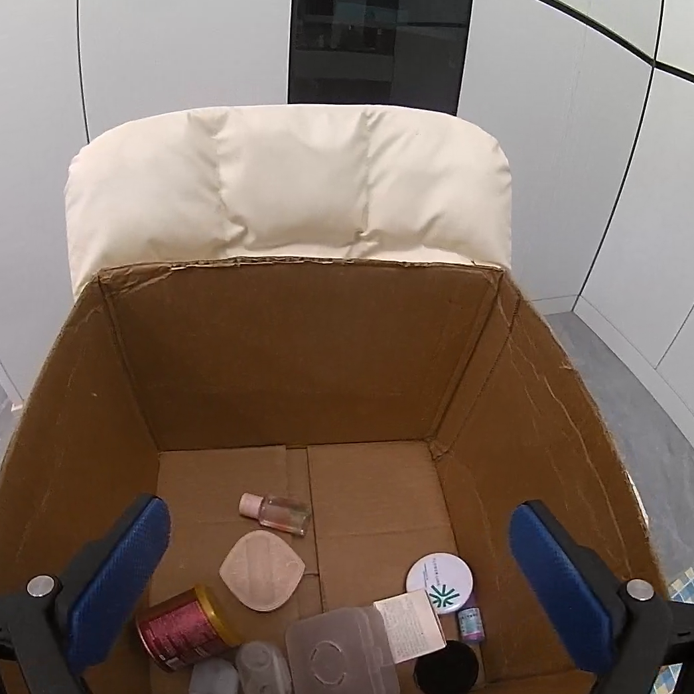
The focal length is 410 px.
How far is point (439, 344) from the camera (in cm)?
32.2
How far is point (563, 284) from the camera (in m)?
1.28
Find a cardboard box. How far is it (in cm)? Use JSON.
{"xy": [410, 399], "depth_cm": 37.2}
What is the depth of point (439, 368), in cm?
34.4
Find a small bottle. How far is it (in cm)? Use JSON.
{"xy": [281, 513], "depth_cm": 34.7}
